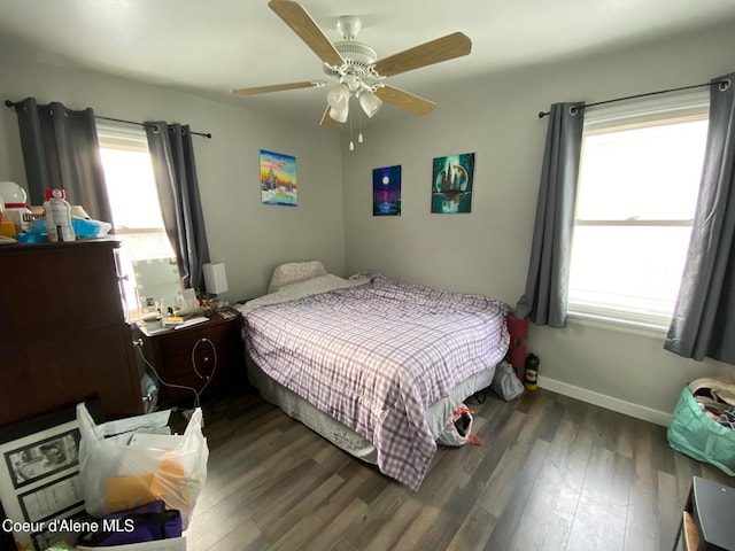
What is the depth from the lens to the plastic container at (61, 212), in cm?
119.5
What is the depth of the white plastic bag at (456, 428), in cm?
199.0
